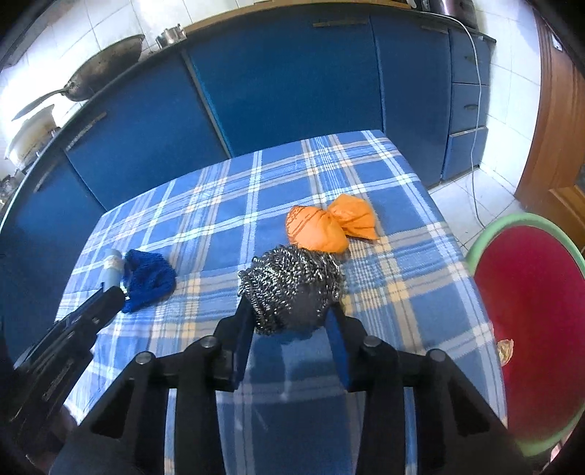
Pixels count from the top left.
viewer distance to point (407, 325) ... 11 cm
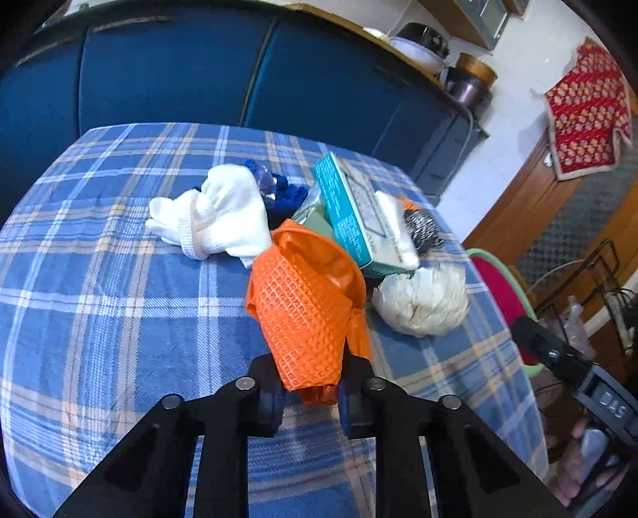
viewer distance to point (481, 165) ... 105 cm
